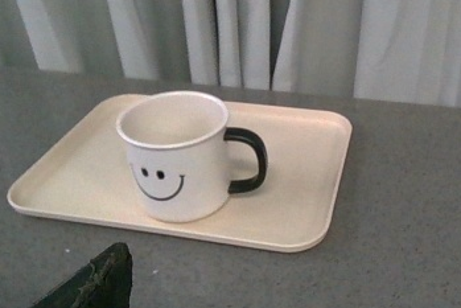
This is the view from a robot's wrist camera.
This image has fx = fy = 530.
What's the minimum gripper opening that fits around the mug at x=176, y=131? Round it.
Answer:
0.11 m.
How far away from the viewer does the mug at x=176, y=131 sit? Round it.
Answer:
0.49 m.
